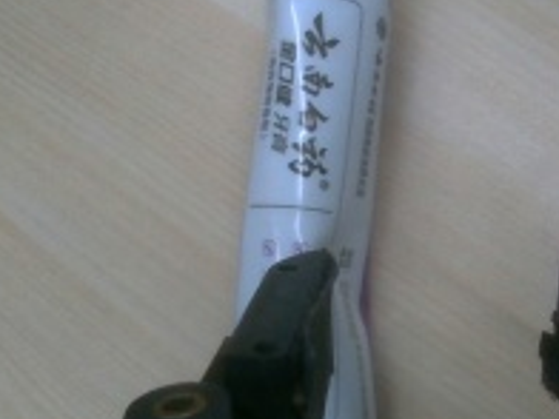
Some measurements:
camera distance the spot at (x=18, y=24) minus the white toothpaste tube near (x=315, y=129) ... 3 inches
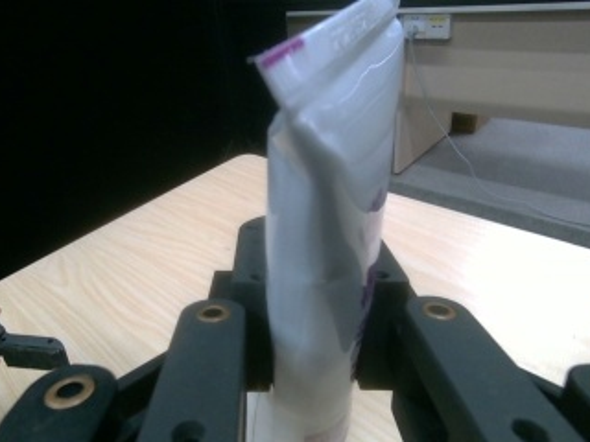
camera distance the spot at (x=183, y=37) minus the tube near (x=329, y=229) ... 42 inches
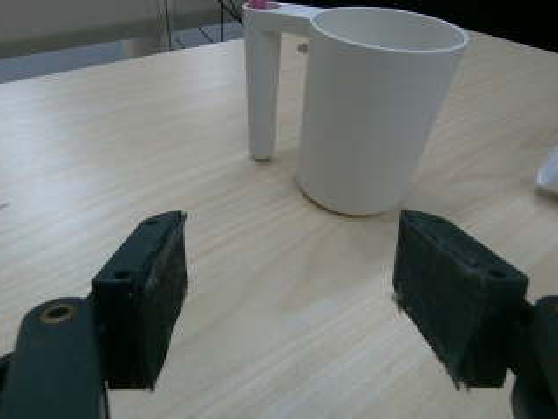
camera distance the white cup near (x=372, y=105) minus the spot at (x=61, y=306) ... 4 inches
